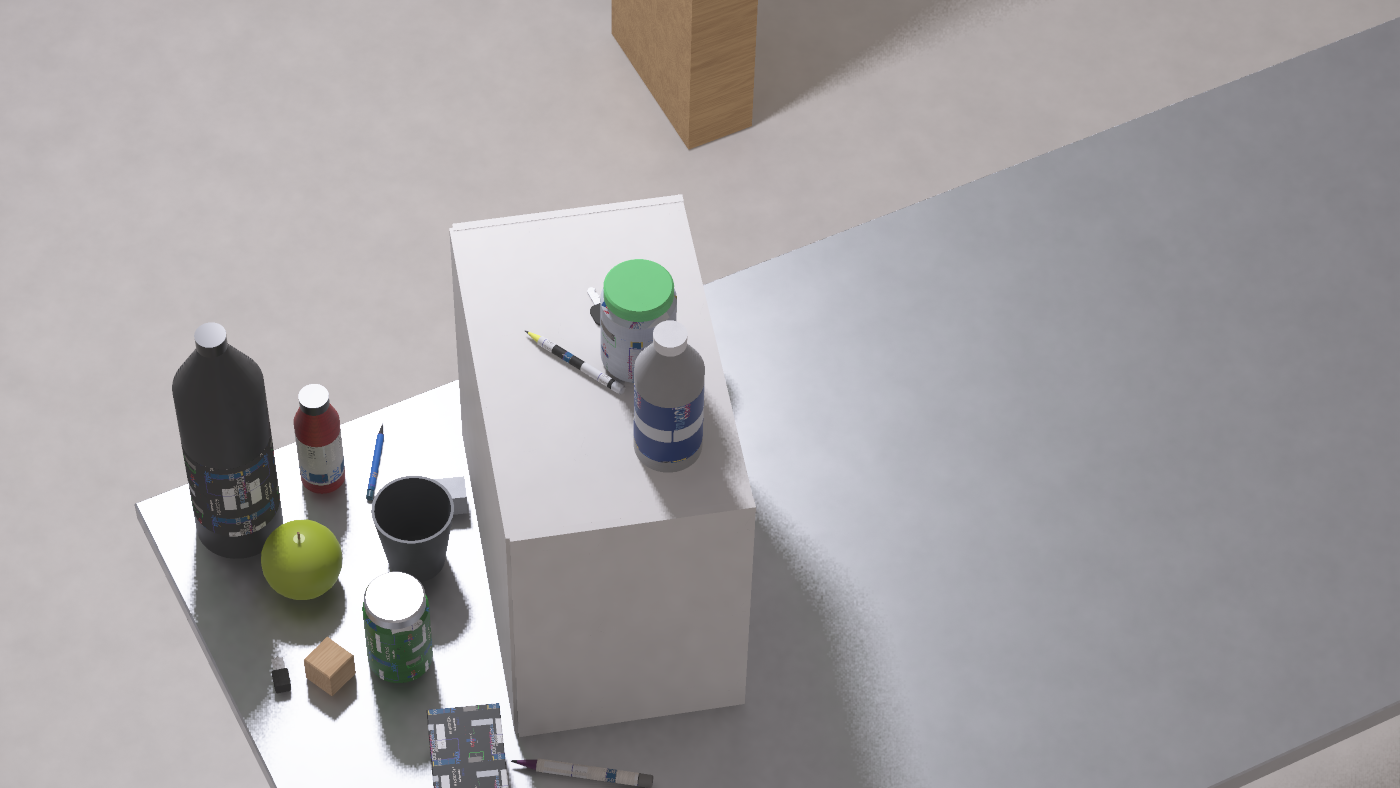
1. Find out if pixel (319,410) is farther than 20 ft from the camera
no
2. Find out if pixel (1103,585) is farther than 20 ft from the camera
no
3. Find out if the bottle @ (319,441) is farther than 14 ft from the camera
no
4. Find out if the jar @ (397,627) is farther than 19 ft from the camera
no
5. Find out if pixel (466,786) is farther than 5 ft from the camera
yes
